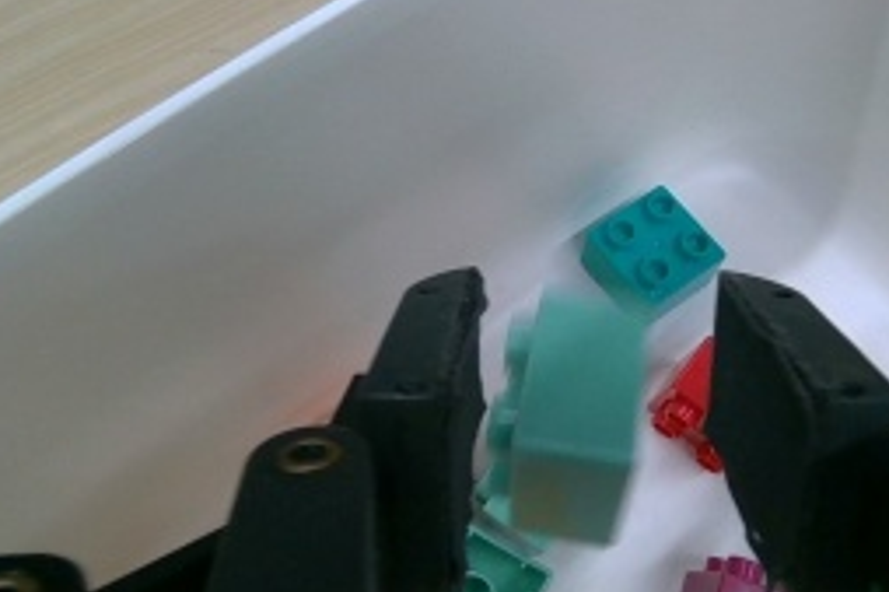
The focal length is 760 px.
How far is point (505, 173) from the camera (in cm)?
18.6
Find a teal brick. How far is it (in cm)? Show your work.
Position in the image: (652, 246)
Edges: (607, 290), (690, 214)
Apparent size = sqrt((690 - 607)^2 + (290 - 214)^2) = 113 px
Actual size ≈ 3.5 cm
Distance from the camera = focal length * actual size / apparent size = 760 * 3.5 / 113 = 23.5 cm
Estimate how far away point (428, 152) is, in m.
0.150
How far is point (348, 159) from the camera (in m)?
0.132
